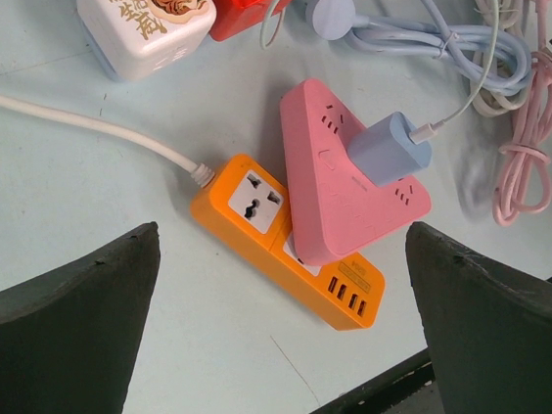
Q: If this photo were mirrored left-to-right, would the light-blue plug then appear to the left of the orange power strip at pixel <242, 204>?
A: yes
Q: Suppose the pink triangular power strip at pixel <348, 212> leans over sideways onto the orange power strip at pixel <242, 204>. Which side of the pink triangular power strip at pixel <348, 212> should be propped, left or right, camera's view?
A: left
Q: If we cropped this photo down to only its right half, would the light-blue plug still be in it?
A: yes
